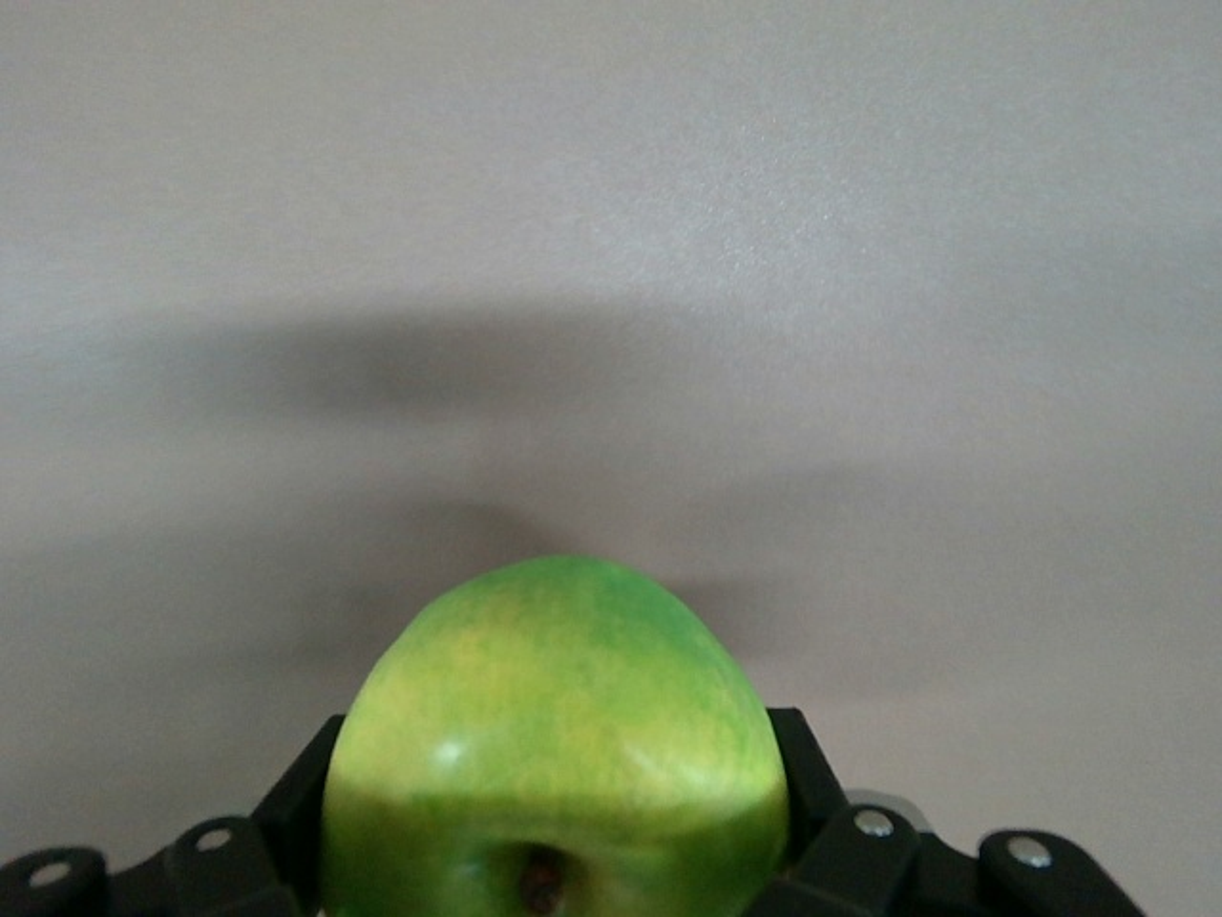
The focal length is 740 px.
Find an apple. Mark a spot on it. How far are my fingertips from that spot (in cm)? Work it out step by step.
Where the fingertips would meet: at (566, 730), depth ≈ 16.4 cm
Apple: at (558, 749), depth ≈ 10.7 cm
Forward = object depth - fingertip depth = 10.7 - 16.4 = -5.7 cm
Right of the fingertips ≈ 0.3 cm
Down from the fingertips ≈ -1.8 cm
Straight-line distance = √(forward² + right² + down²) = √((-5.7)² + 0.3² + (-1.8)²) = 6.0 cm
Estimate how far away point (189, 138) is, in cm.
19.8
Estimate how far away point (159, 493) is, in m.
0.218
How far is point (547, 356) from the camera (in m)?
0.215
